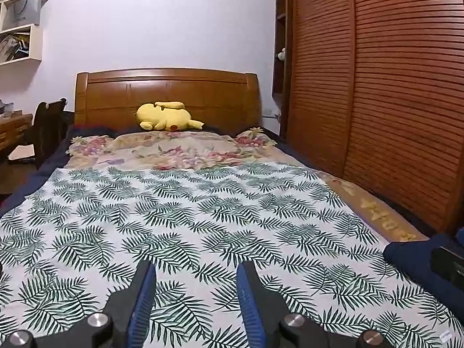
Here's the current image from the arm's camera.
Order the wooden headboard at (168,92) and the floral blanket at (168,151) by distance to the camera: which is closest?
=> the floral blanket
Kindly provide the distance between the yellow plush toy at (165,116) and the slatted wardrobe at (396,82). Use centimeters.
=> 144.2 centimeters
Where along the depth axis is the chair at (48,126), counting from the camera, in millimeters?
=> 1350 millimeters
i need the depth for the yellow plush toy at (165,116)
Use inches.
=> 71.1 inches
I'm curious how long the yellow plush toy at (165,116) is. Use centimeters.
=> 39.3 centimeters
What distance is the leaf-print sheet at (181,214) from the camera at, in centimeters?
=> 83.7 centimeters
